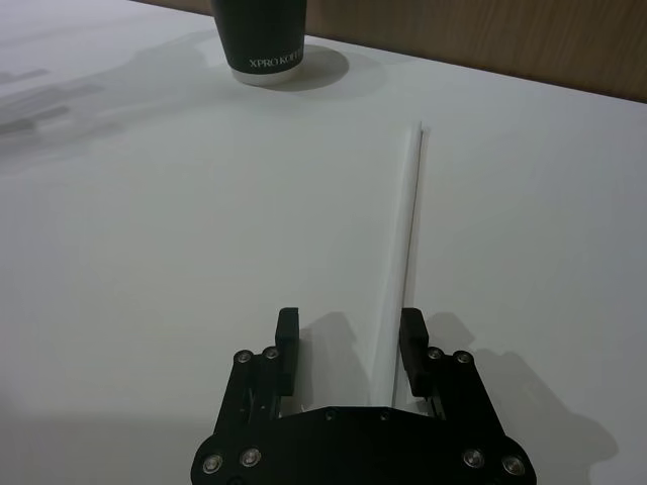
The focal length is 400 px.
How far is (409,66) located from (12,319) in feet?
1.140

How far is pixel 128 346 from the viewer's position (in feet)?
0.593

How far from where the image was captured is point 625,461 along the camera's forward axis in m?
0.149

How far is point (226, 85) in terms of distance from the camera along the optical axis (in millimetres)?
339

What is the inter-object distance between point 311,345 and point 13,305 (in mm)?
150

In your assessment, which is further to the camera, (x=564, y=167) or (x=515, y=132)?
(x=515, y=132)

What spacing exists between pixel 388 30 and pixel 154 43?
0.769ft

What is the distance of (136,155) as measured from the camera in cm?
27.6

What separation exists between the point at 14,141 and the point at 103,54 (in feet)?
0.478

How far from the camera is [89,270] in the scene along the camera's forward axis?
210 millimetres

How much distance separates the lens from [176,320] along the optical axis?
0.190m

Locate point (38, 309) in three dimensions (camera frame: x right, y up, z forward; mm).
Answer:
(-141, -33, 194)

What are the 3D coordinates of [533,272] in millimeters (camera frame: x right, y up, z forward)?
(110, -16, 210)

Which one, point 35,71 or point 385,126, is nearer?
point 385,126

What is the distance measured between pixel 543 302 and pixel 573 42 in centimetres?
24.0

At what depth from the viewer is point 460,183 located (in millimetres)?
257

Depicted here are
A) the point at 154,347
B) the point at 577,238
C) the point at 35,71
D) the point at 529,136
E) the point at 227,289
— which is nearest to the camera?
the point at 154,347

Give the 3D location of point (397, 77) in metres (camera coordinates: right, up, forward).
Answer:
(0.064, 0.145, 0.347)

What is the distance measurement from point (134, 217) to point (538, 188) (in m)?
0.252

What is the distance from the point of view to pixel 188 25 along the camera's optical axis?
430 mm

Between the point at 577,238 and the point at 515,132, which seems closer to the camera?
the point at 577,238

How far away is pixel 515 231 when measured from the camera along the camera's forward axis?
22.9 centimetres

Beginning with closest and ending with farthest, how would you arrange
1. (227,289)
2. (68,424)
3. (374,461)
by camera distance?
(374,461), (68,424), (227,289)
